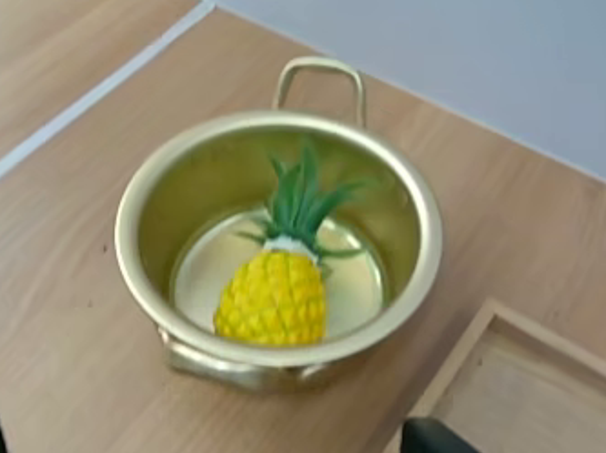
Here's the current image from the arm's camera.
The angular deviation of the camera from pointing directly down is 39°.
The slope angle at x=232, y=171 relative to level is 77°.
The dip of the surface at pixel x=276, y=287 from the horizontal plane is 7°.
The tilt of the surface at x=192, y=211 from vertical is 15°.
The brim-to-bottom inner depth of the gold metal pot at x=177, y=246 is 0.069 meters.
